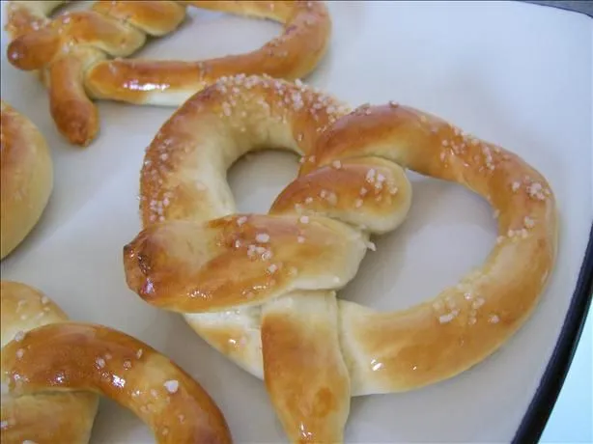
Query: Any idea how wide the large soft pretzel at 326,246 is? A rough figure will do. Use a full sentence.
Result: Measured across, the large soft pretzel at 326,246 comes to 120 mm.
